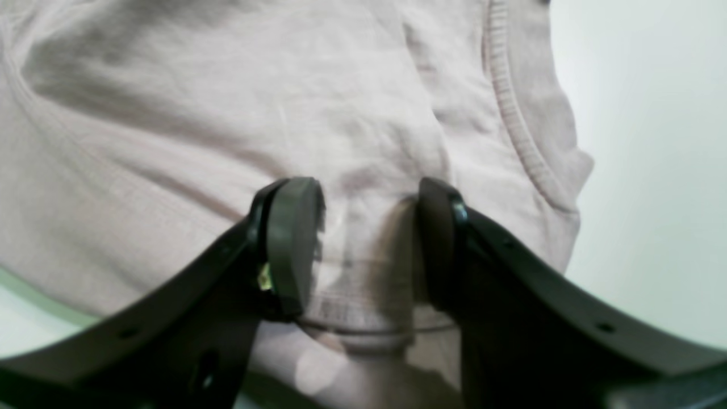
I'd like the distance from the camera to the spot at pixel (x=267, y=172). 4.5 inches.
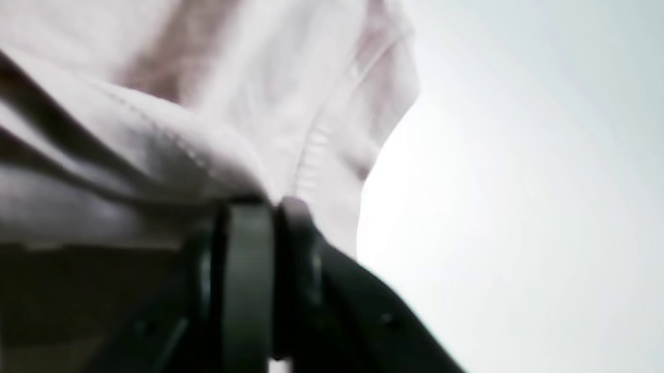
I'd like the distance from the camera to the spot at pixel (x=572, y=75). 11.5 inches.
